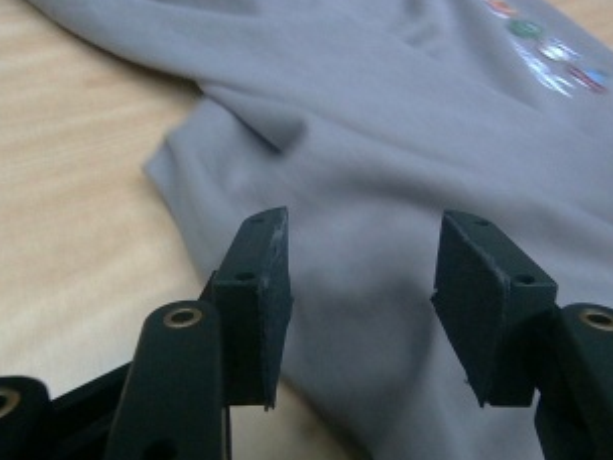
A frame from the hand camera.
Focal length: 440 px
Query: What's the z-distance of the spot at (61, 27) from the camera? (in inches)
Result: From where the picture was taken, the spot at (61, 27) is about 8.5in away.
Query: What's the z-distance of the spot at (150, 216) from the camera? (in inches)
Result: From where the picture was taken, the spot at (150, 216) is about 6.0in away.
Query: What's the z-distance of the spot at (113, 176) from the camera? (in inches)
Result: From where the picture was taken, the spot at (113, 176) is about 6.4in away.
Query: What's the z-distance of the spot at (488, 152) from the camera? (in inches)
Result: From where the picture was taken, the spot at (488, 152) is about 7.0in away.
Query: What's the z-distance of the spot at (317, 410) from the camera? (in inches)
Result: From where the picture was taken, the spot at (317, 410) is about 4.0in away.
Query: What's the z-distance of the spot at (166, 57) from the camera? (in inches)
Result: From where the picture was taken, the spot at (166, 57) is about 7.6in away.
